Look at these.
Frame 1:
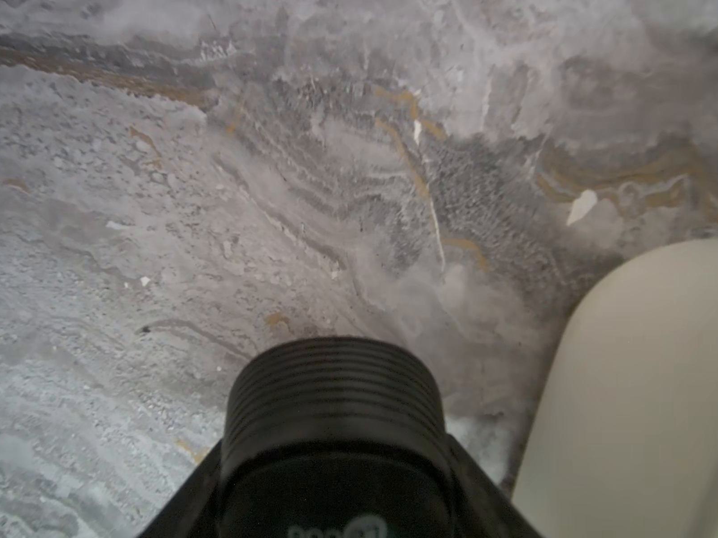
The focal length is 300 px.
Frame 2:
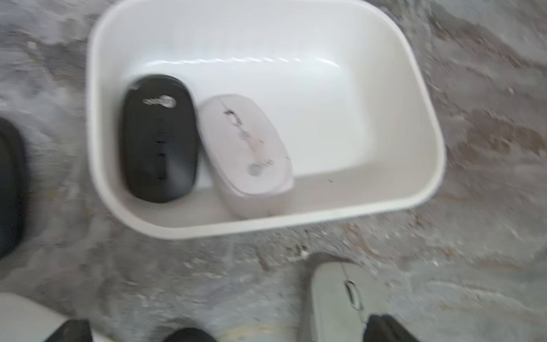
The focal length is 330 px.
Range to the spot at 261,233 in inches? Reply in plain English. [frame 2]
It's about 10.3in away.
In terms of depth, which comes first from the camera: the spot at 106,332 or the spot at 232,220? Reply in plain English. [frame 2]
the spot at 106,332
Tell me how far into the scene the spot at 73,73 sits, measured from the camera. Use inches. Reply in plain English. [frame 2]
Depth: 9.7in.
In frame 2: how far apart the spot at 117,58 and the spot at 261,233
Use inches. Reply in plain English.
About 6.6in, straight-line.
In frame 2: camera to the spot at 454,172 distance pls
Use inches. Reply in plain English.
It's about 13.3in away.
